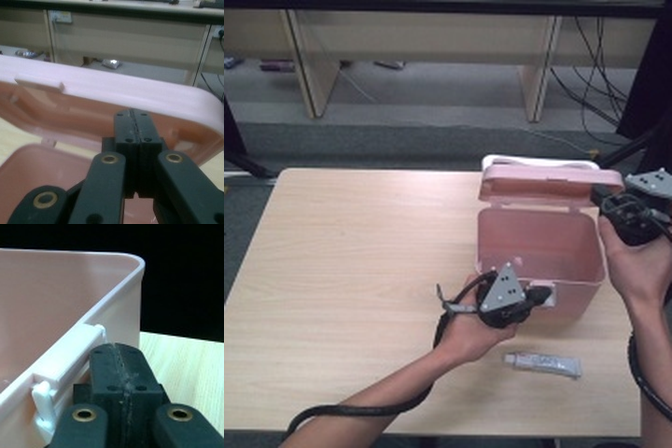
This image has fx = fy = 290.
1. Work out how far point (x=30, y=352) is from the white latch clasp near (x=66, y=368).
200 mm
2. Guess how far the white latch clasp near (x=66, y=368) is from the lens.
78 mm
3. Out of point (x=30, y=352) and point (x=28, y=425), which one is the farther away?
point (x=30, y=352)
4. 300 mm: is point (x=58, y=273) farther than that from the camera? (Y/N)
N
5. Can you tell how far point (x=132, y=414) is from the camera?
75 mm
6. please estimate depth for point (x=0, y=314)
258 mm
7. Compute the depth of point (x=207, y=436) in camera coordinates.
61 mm
8. 33 mm — is point (x=14, y=438) closer than that to the camera? (Y/N)
N
